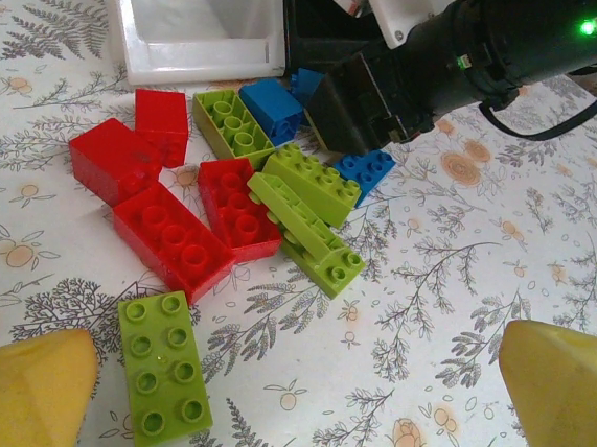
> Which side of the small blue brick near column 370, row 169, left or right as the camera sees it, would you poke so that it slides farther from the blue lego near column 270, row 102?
left
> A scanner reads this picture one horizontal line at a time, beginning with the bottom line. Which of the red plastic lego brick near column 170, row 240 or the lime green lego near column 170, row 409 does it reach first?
the lime green lego
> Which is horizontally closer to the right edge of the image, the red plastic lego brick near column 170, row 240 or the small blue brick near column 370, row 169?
the small blue brick
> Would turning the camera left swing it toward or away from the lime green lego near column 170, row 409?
toward
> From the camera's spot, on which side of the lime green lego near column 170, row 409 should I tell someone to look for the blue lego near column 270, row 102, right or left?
right
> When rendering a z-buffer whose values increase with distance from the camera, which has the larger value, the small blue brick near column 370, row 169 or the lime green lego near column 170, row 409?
the small blue brick
